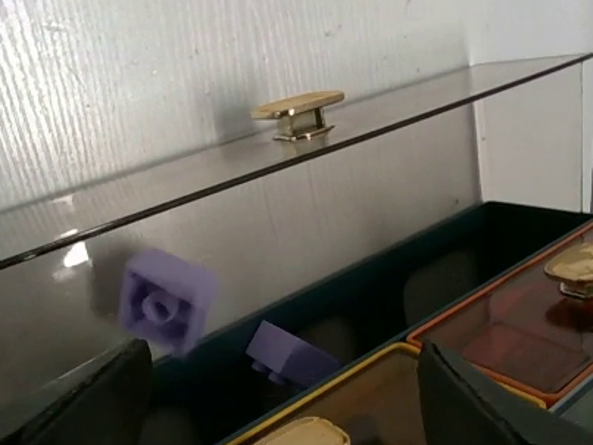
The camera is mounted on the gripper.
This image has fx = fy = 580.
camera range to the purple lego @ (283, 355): 27.2 cm.
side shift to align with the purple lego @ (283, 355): Left: 0.6 cm.
